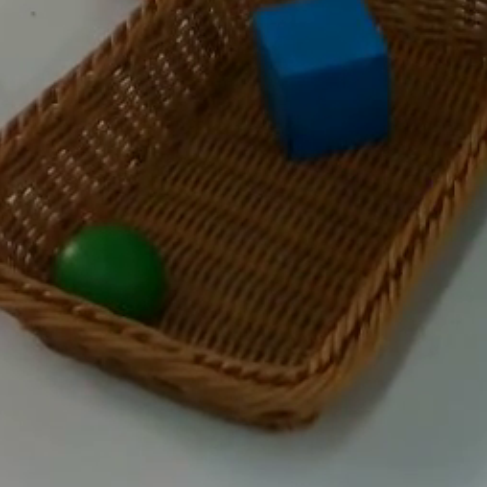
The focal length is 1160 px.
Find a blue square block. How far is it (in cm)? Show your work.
Pixel: (323, 60)
Edge pixels: (263, 87), (389, 58)
Size in pixels = √((389 - 263)² + (87 - 58)²) = 129 px
Physical size ≈ 5.8 cm
Depth = focal length × physical size / size in pixels = 1160 × 5.8 / 129 = 52.2 cm
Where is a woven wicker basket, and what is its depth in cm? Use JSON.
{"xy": [294, 261], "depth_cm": 50.3}
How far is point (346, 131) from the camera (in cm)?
53.7
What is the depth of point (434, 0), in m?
0.590
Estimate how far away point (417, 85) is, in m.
0.576
